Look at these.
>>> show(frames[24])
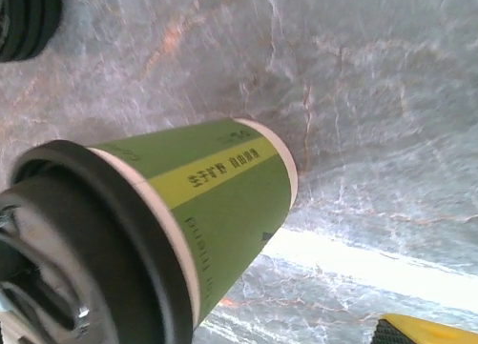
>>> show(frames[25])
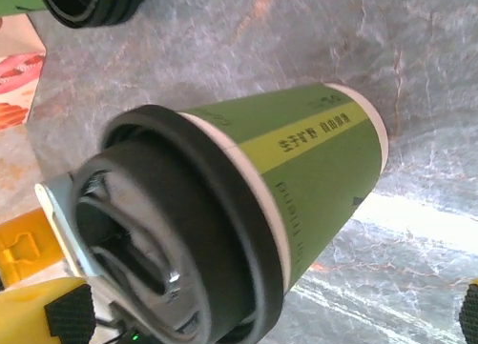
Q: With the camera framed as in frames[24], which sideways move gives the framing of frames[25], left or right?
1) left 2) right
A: 1
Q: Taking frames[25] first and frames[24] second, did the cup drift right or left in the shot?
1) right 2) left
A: 2
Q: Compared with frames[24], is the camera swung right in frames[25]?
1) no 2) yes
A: 1
